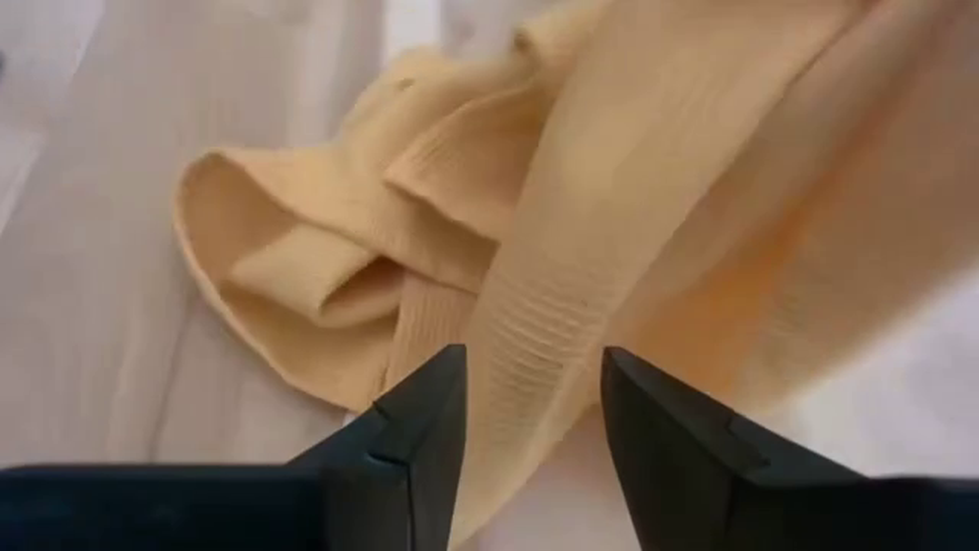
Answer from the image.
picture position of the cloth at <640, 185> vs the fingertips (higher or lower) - Higher
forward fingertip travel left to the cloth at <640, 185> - 24 mm
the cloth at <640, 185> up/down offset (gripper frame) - Up by 35 mm
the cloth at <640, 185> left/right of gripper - Right
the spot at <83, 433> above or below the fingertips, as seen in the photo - Below
